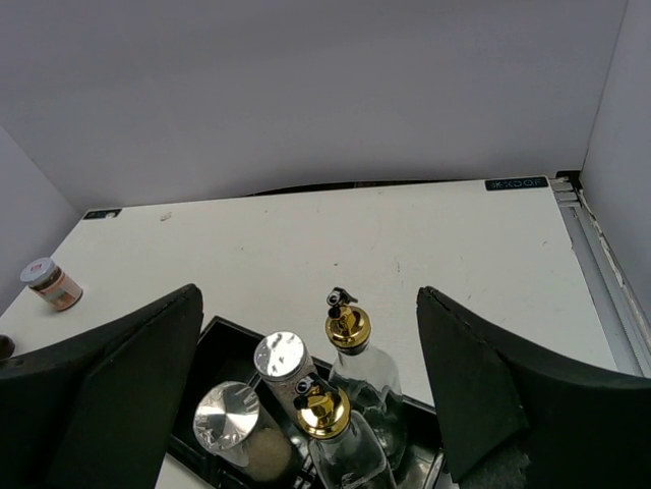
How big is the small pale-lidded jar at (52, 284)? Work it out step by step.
True size ≈ 10.8 cm
Edges: (30, 264), (73, 304)
Apparent size = √((73 − 30)² + (304 − 264)²) = 59 px
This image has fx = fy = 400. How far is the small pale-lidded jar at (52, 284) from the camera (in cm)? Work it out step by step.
Distance = focal length × true size ÷ apparent size = 400 × 10.8 ÷ 59 = 73.2 cm
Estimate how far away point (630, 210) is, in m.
0.591
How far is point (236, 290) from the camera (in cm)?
72.5
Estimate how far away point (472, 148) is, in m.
0.766
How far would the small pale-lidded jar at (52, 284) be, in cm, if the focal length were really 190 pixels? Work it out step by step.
Distance = focal length × true size ÷ apparent size = 190 × 10.8 ÷ 59 = 34.8 cm
